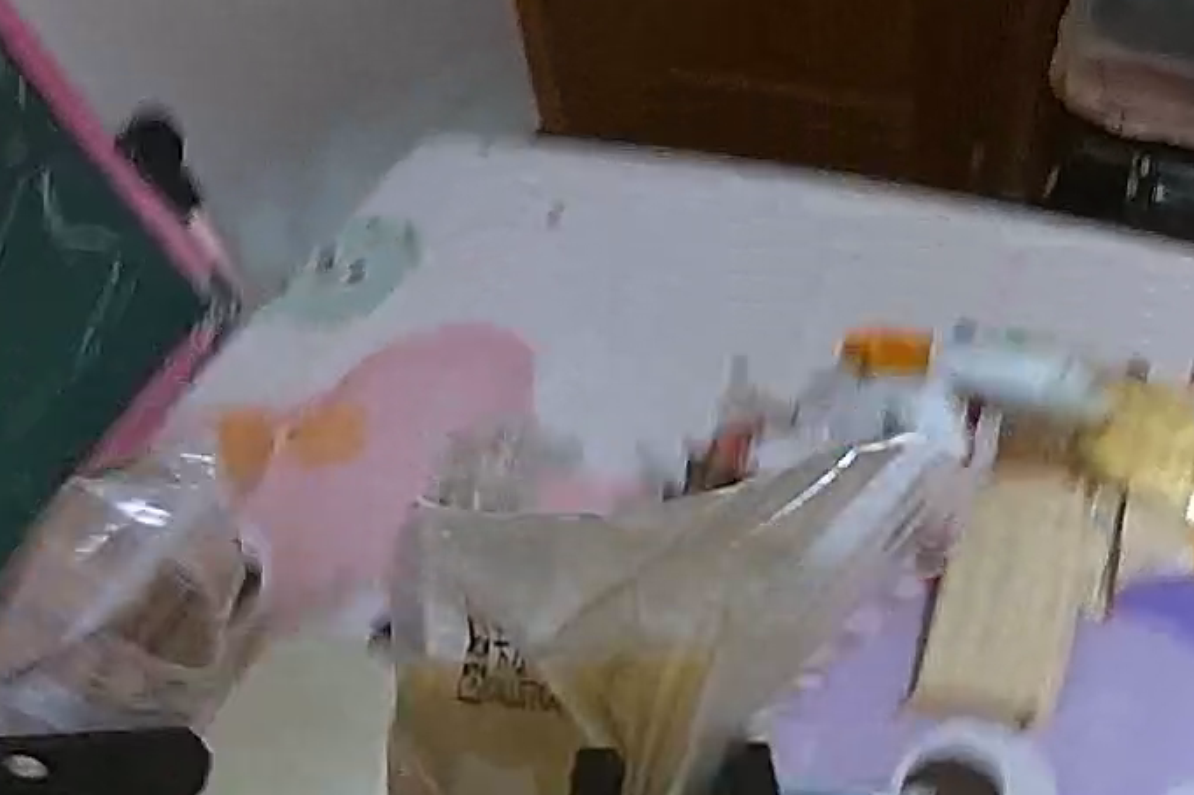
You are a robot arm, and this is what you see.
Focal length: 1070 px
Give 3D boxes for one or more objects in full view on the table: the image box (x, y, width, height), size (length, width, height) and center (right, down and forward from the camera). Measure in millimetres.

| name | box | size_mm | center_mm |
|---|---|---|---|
| wooden block | [910, 469, 193, 256] | [119, 58, 23] | [172, 78, 411] |

